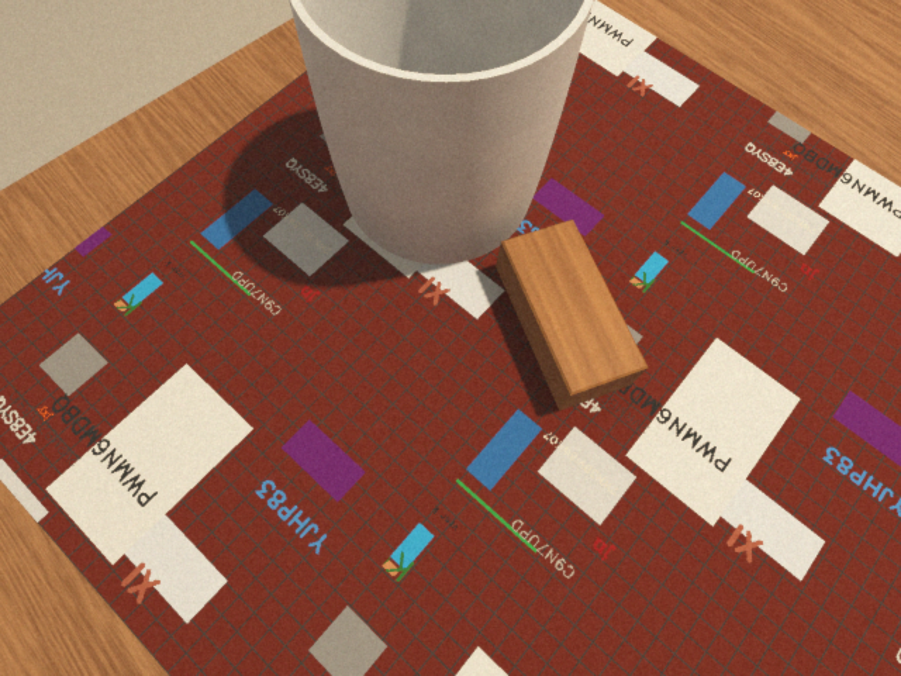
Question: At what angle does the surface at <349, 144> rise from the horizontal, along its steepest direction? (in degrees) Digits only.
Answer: 89

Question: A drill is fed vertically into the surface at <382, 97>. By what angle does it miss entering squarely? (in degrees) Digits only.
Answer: 90

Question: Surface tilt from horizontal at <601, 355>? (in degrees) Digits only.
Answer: 0

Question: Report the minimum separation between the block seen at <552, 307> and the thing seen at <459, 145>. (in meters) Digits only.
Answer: 0.007

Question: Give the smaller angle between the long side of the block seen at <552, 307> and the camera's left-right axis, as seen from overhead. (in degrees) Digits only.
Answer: 70

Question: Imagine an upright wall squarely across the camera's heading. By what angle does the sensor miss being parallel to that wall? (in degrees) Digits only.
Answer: 68

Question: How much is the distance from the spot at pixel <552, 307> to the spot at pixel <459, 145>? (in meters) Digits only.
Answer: 0.082

